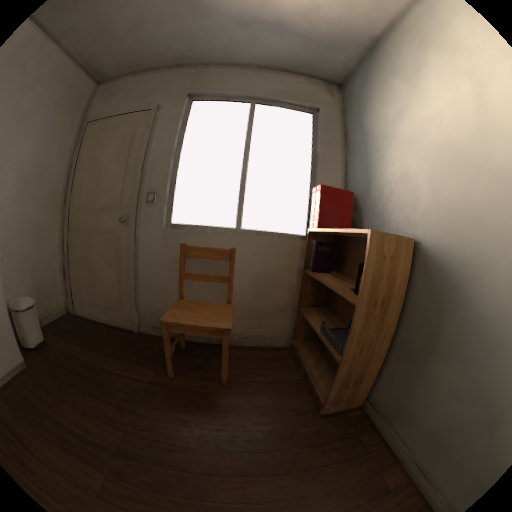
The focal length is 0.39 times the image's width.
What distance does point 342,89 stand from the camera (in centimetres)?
136.0

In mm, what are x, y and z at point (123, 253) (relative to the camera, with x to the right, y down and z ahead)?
(-1110, -21, 1412)

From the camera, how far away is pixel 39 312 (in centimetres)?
99.6

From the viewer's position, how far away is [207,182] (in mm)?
1494

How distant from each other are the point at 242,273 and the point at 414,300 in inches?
46.77

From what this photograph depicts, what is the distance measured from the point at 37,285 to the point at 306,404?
7.842 ft

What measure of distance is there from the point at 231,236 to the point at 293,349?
1101 millimetres

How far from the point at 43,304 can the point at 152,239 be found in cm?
138.1

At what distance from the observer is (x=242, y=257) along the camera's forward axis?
4.987ft

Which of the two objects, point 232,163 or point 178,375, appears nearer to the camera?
point 178,375

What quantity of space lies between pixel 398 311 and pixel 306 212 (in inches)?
41.96

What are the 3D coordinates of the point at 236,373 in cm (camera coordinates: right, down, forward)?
(-13.8, 82.9, 123.1)

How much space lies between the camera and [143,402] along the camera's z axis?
78.6 cm

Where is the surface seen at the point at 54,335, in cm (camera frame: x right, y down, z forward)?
(-176.5, 69.6, 99.2)

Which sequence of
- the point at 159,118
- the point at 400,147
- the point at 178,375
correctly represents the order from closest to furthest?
1. the point at 400,147
2. the point at 178,375
3. the point at 159,118

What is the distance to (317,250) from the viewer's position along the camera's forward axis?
55.52 inches

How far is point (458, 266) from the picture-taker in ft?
1.612

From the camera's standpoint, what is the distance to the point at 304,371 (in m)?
1.268

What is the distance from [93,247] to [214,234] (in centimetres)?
115.4

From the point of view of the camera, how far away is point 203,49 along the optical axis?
40.13 inches

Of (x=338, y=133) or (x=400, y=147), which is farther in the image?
(x=338, y=133)

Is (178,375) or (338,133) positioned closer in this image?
(178,375)

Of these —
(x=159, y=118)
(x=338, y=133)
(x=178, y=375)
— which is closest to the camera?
(x=178, y=375)
